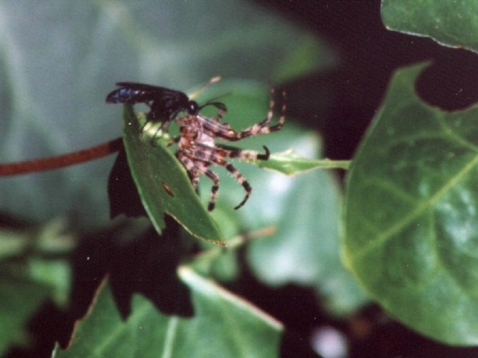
Q: Estimate, in the real 3D scene, the distance from the spider seen at (215, 153) to the small leaf seen at (165, 183).
A: 2.3 cm
Q: teleop here, will the spider fit between the pads at 3.5 cm open?
A: Yes
Q: What depth does the camera see the small leaf seen at (165, 183) at?
A: 12.9 cm
Q: How long is the black insect, as best you can tell?
A: 1.9 cm
